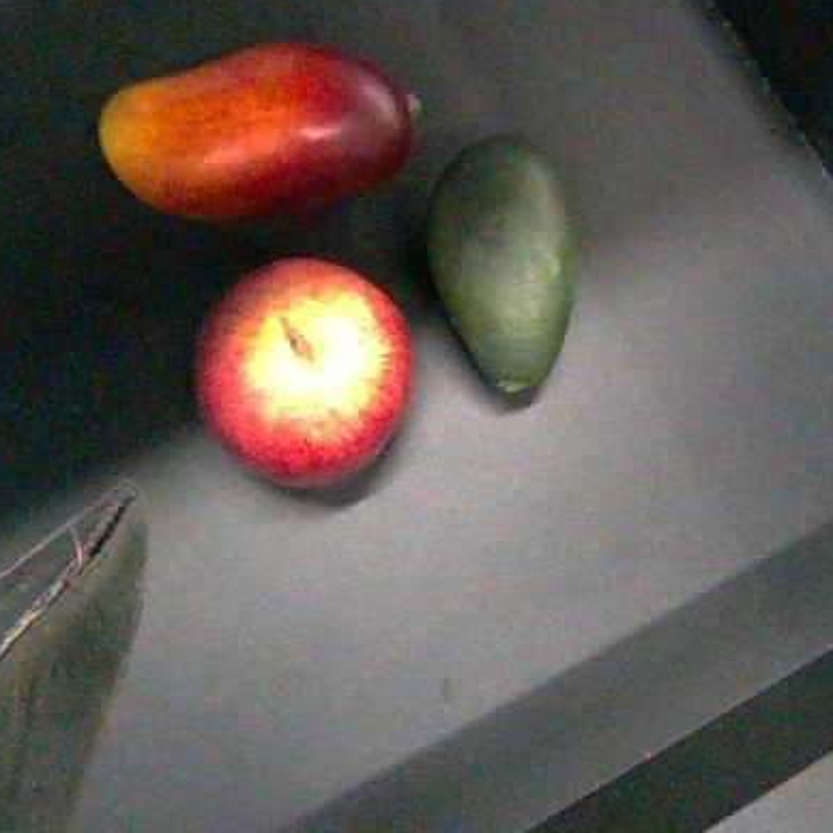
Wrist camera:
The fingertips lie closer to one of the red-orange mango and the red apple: the red apple.
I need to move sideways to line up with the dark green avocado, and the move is 0.021 m right.
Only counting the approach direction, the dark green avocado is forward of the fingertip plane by 0.219 m.
